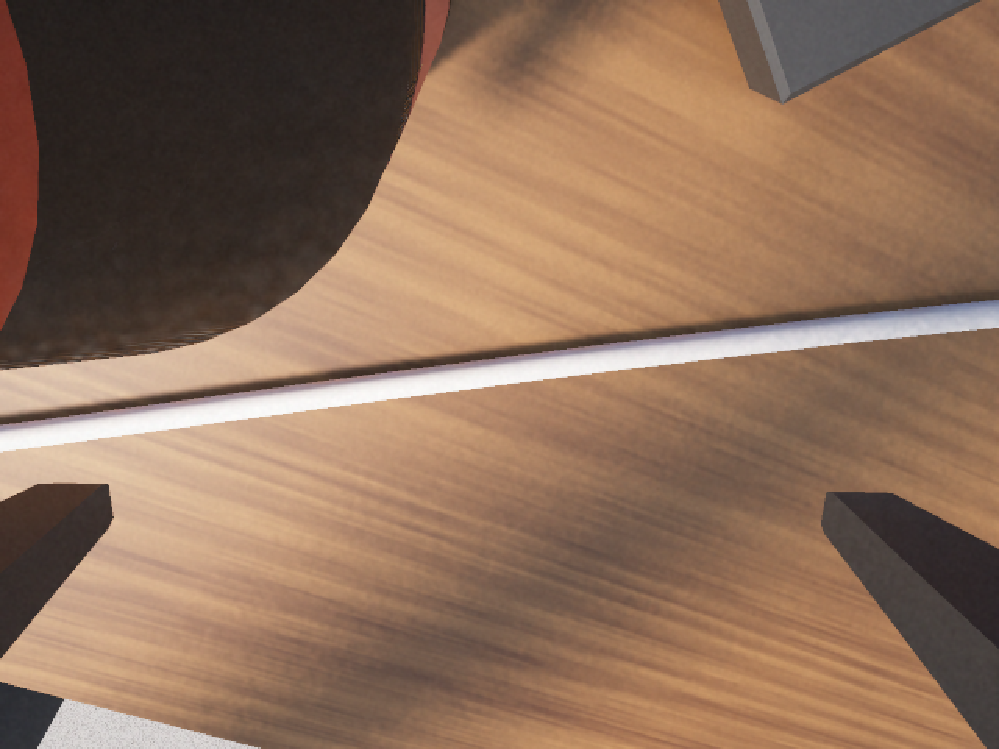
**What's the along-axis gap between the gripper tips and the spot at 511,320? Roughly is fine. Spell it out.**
Seven centimetres

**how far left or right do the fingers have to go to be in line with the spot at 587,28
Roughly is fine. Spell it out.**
Right two centimetres

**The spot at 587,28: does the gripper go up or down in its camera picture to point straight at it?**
Up

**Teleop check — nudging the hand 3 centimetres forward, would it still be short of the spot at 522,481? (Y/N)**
Y

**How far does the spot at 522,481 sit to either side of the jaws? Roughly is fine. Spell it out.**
Right one centimetre

